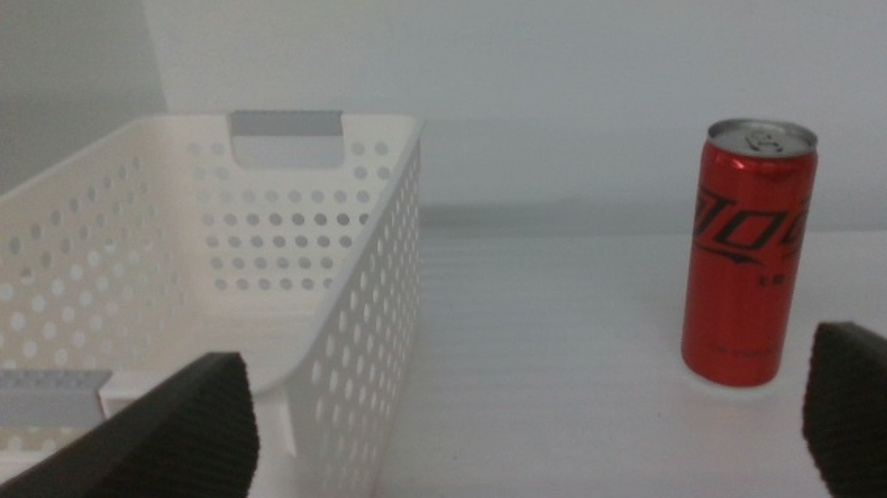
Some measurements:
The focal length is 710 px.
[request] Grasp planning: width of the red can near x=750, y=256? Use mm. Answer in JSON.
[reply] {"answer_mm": 54}
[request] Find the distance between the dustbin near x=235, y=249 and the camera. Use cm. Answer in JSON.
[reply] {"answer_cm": 46.4}
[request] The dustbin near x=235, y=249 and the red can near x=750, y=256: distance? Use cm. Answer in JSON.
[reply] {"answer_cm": 31.9}
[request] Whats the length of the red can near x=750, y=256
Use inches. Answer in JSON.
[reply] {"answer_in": 5.8}
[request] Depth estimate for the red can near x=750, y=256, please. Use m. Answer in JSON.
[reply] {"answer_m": 0.361}
